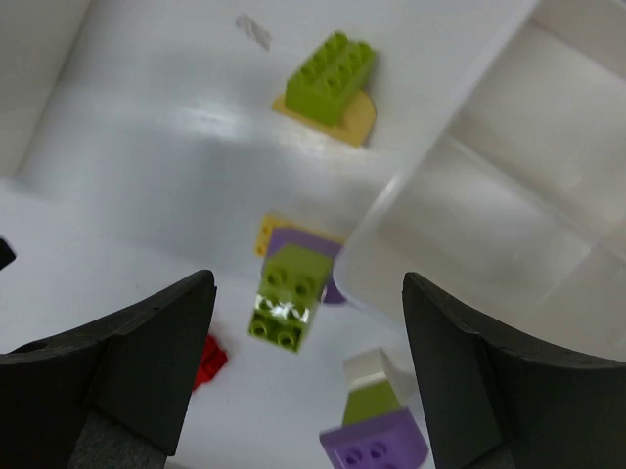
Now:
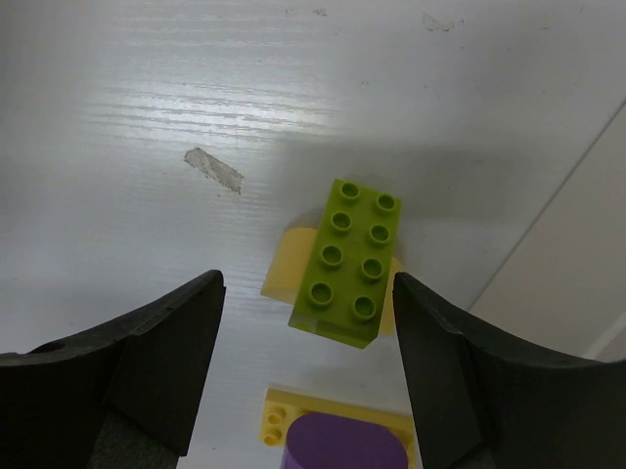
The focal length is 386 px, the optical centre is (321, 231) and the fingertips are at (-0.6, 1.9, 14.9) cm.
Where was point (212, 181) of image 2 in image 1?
[252, 44]
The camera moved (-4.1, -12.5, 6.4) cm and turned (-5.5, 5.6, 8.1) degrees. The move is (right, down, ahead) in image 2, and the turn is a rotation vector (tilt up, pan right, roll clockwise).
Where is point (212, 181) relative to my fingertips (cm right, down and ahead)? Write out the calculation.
In image 1: (252, 44)
Lens distortion: small
Corrected for the turn = (252, 44) rotated by (5.5, -5.6, -8.1) degrees = (177, 6)
Shift in y = 6 - 181 = -175 px
Pixels from centre = 6 - 231 = -225 px
Depth = (focal length · move down - pixels from centre · move ahead) / shift = (386 · (-12.5) - (-225) · 6.4) / (-175) = (-4825 - (-1440)) / (-175) = -3385 / (-175) = 19.3 cm
Right of the camera = (x - centre x) · depth / focal length = (212 - 321) · 19.3 / 386 = -5.5 cm
Down from the camera = (y - centre y) · depth / focal length = (181 - 231) · 19.3 / 386 = -2.5 cm
Offset = (right, down, depth) - fingertips = (-5.5, -2.5, 19.3) - (-0.6, 1.9, 14.9) = (-4.9, -4.4, 4.4) cm
Between the fingers? no
